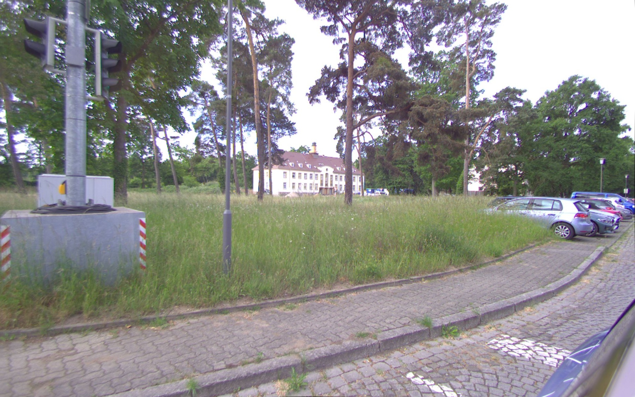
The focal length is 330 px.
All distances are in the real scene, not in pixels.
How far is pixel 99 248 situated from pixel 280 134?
53606 millimetres

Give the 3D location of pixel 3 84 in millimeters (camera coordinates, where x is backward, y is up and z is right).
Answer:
(-6438, 2079, -6085)

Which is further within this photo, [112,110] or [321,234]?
[112,110]

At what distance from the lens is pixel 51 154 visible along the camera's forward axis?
48.5 feet

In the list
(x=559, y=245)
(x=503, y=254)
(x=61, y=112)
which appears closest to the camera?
(x=503, y=254)

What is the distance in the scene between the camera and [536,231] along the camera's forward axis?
9.75 metres

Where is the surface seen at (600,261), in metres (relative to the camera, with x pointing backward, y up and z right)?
(-7.79, -1.52, 6.80)

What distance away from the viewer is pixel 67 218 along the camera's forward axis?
3.84 meters

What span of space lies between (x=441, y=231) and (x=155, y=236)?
562 centimetres

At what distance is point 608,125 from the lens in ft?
236

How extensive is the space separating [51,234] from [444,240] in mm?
6511

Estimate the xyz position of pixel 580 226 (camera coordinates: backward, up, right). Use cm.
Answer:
(-1111, -104, 904)

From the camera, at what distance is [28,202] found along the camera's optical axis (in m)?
6.71

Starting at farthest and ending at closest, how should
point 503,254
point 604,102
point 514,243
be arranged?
point 604,102
point 514,243
point 503,254

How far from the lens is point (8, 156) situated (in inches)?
2741

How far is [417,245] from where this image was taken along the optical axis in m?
6.27

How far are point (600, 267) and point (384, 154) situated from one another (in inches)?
450

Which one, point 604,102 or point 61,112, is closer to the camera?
point 61,112

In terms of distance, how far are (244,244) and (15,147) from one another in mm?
91631

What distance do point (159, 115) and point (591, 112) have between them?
80.8 meters

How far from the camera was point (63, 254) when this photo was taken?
3.73 meters

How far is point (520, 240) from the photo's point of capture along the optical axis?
868 centimetres

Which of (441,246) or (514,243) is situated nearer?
(441,246)
